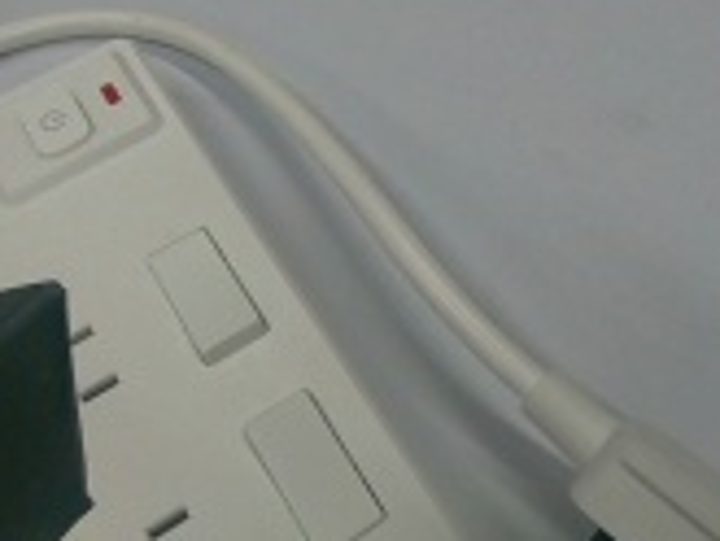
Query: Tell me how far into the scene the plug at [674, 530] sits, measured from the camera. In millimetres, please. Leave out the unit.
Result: 152
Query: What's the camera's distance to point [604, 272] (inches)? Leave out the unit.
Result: 8
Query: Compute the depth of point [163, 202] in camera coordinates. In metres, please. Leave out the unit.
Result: 0.21
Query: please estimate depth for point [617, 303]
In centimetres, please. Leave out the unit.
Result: 21
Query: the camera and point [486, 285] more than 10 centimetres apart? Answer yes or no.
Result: yes
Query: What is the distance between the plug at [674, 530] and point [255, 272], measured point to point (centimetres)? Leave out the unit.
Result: 9
